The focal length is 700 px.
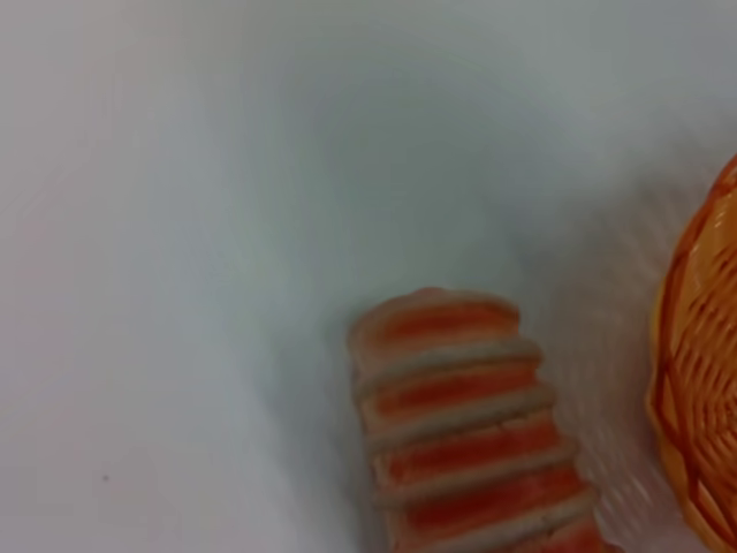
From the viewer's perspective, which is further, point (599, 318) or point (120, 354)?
point (599, 318)

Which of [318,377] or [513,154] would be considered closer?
[318,377]

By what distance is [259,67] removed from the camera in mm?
257

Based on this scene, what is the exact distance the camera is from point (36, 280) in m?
0.210

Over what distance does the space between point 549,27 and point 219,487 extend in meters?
0.229

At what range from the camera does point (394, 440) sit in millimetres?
198

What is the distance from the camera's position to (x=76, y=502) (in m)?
0.192

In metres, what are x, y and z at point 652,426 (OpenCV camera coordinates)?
(0.098, 0.049, 0.237)

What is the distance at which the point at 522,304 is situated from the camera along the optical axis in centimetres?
24.9

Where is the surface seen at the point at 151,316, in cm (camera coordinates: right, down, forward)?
(-6.4, 1.1, 21.5)

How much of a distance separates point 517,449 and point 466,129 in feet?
0.425

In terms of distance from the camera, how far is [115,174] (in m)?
0.228

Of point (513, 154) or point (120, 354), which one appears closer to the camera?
point (120, 354)

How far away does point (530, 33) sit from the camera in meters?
0.297

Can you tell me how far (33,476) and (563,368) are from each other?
0.169 m

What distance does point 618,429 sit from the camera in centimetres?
24.1

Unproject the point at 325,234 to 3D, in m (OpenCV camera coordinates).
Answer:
(-0.012, -0.016, 0.239)

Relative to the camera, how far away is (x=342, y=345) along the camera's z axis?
227 millimetres

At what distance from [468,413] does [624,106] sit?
6.64 inches

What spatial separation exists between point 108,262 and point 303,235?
6.2 cm

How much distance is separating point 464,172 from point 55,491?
17.2 centimetres
